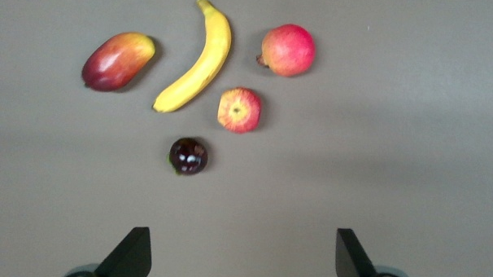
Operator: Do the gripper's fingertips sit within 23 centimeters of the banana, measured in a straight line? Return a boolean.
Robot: False
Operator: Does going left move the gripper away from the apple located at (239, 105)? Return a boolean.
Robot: False
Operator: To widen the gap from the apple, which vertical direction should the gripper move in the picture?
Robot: down
